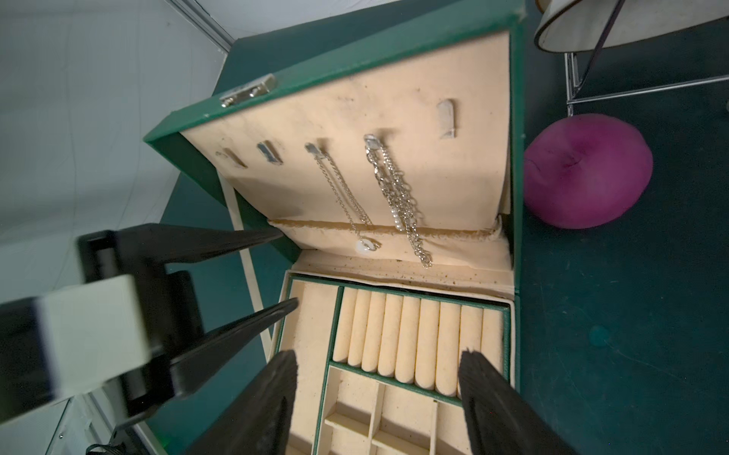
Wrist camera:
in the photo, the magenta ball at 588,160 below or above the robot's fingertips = above
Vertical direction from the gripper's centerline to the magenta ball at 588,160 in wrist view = up
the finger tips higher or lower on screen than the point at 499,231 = lower
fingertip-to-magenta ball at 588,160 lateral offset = right by 14.8 cm
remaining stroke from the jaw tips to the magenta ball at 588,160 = 11.3 cm
